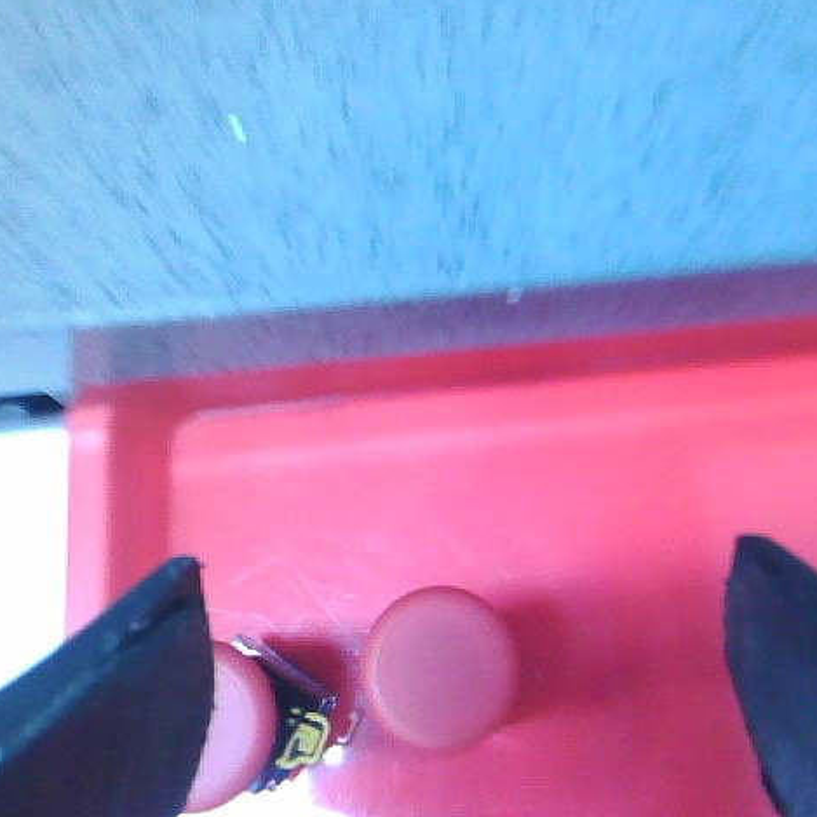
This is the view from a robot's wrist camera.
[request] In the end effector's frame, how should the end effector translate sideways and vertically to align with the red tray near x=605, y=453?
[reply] Go 0.047 m right and 0.059 m down.
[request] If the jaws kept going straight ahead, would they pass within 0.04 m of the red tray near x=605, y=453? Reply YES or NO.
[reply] NO
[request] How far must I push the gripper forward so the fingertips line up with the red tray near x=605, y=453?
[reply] Looks like 0.174 m.
